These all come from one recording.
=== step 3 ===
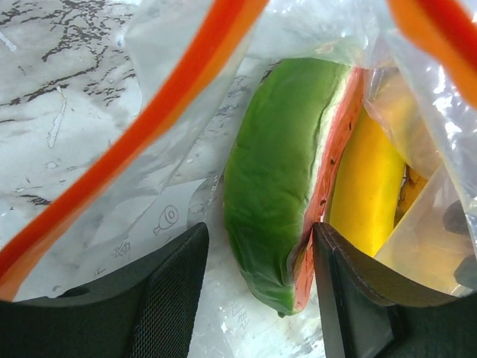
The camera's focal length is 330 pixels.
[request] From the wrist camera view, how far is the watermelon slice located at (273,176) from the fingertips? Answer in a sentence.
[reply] The distance separating the watermelon slice located at (273,176) from the fingertips is 29 mm.
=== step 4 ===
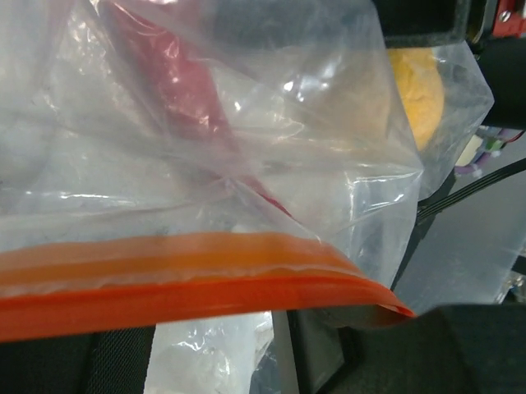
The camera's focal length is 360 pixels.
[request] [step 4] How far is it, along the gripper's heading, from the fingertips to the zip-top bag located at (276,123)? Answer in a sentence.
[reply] Depth-wise, along the approach, the zip-top bag located at (276,123) lies in front of the fingers by 42 mm.
